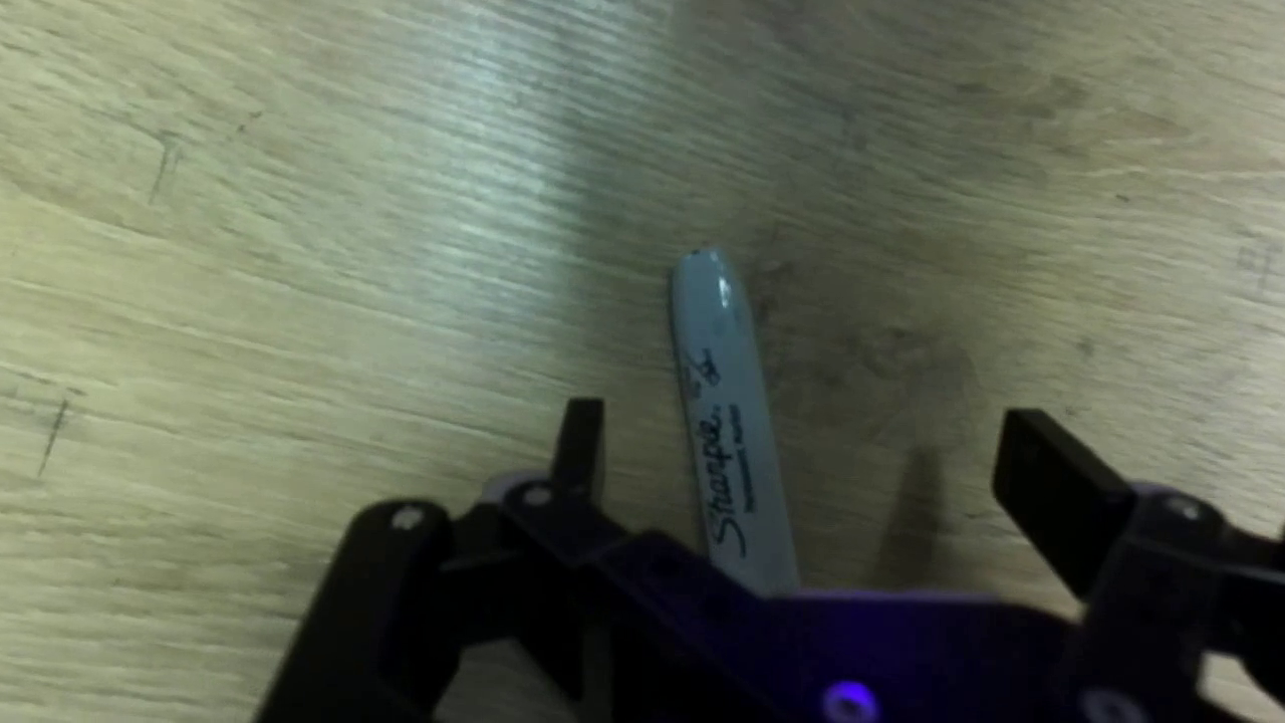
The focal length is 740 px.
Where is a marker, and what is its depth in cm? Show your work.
Position in the image: (729, 422)
Endpoints: (687, 431), (770, 416)
Apparent size = √((770 − 687)² + (431 − 416)²) = 84 px
Actual size ≈ 2.1 cm
Distance = focal length × actual size / apparent size = 740 × 2.1 / 84 = 18.5 cm
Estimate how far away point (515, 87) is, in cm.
18.5
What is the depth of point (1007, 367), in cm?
20.2
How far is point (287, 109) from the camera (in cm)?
17.8
